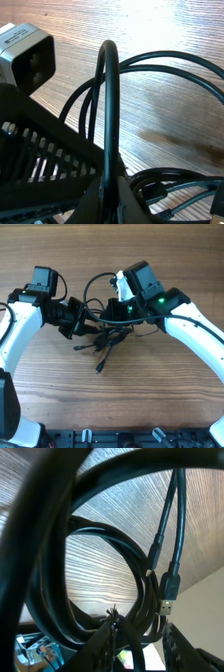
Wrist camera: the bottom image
Question: is the metal plug near (167, 603) more right than the gripper fingers
(yes/no)
Answer: yes

Question: How far does the TCP still need to travel forward to reach the level of the metal plug near (167, 603) in cm?
Answer: That'd be 5.8cm.

